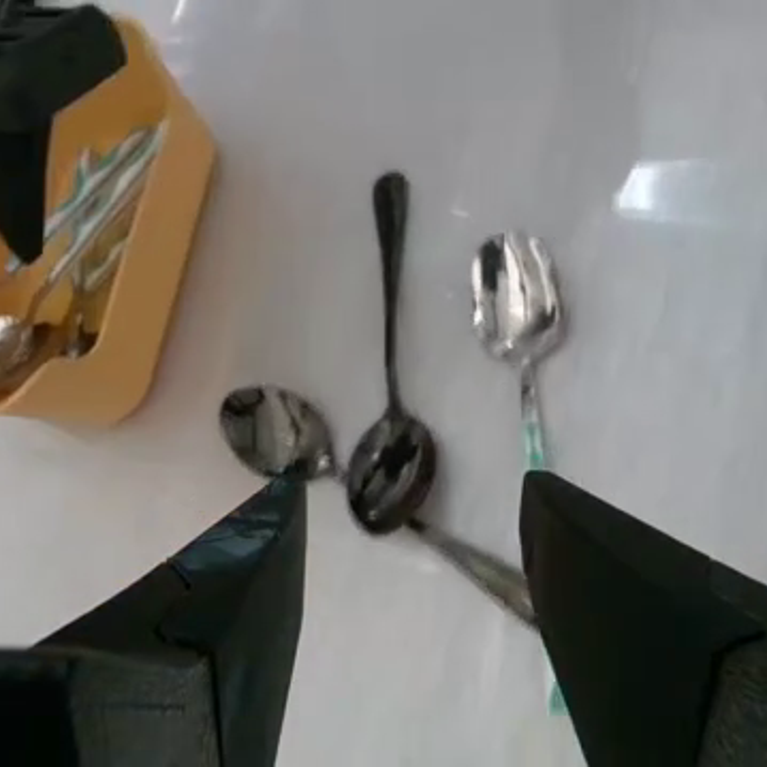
Query: A card covers exactly one half of the image, left or right. Which half must it be if the teal-handled spoon near x=518, y=319 is hidden?
A. left B. right
Result: B
Query: Drawing a vertical divider line midway between the black spoon near x=389, y=338 and the teal-handled spoon near x=518, y=319, which side of it is the black spoon near x=389, y=338 on, right or left?
A. left B. right
Result: A
Query: If the black spoon near x=389, y=338 and the silver spoon near x=272, y=428 got mixed up and traded places, where would the black spoon near x=389, y=338 sit relative to the silver spoon near x=272, y=428 afterward, right or left?
A. right B. left
Result: B
